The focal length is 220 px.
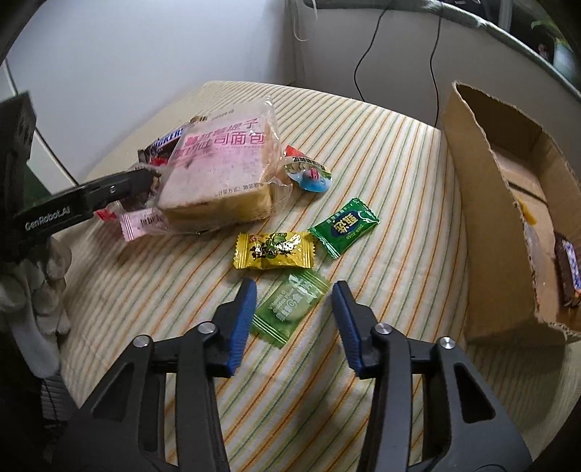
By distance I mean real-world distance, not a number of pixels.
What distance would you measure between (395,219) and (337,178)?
0.180ft

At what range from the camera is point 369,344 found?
69 mm

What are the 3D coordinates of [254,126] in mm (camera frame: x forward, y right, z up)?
(153, -28, 77)

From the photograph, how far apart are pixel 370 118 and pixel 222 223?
0.192 meters

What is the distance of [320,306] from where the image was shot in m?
0.120

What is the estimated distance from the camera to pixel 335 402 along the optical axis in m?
0.088

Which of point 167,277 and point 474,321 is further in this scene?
point 167,277

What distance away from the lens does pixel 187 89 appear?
33.0 centimetres

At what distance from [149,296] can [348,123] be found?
0.777 feet

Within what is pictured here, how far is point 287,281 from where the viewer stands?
12.6 centimetres

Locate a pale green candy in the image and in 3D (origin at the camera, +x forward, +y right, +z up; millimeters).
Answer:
(292, 309), at (116, 1, -43)

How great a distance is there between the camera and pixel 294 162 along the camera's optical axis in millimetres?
154

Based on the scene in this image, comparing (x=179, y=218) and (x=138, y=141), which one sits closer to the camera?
(x=179, y=218)

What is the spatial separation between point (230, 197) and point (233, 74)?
42.8 cm

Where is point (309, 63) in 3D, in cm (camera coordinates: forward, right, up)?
(49.1, 5.0, 45.6)

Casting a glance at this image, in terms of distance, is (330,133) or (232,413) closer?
(232,413)

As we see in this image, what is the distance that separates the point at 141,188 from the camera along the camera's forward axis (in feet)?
0.476

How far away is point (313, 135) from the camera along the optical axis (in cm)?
20.1
